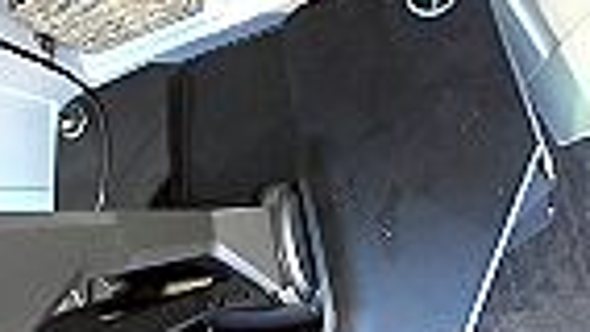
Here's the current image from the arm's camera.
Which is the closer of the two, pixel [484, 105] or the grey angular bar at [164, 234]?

the grey angular bar at [164, 234]

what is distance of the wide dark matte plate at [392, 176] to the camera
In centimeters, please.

around 39.6 centimeters

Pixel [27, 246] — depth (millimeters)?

around 127 millimeters

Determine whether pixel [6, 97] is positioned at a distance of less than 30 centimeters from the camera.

no

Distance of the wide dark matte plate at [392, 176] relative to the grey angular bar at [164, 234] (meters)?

around 0.264 meters

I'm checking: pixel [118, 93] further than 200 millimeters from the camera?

yes

